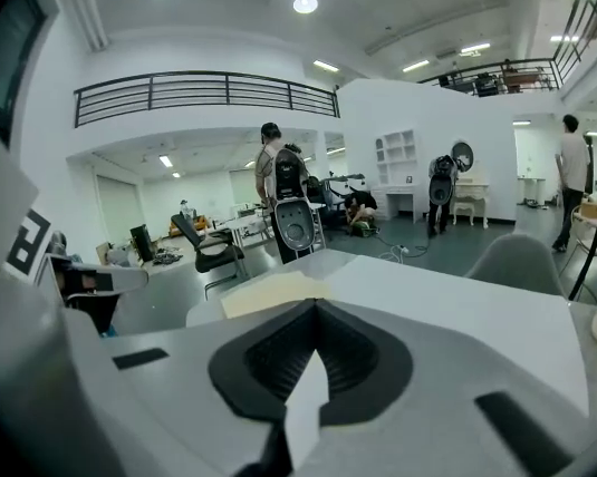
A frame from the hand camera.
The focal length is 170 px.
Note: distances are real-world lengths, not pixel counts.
- straight-line distance point (454, 230) to point (334, 271): 2.9 meters
- Distance (point (227, 104), point (189, 258)): 3.6 meters
- direct distance point (214, 301)–point (183, 145): 4.2 meters
- point (214, 301) range from camera: 0.5 meters
- point (227, 104) depth: 2.7 meters
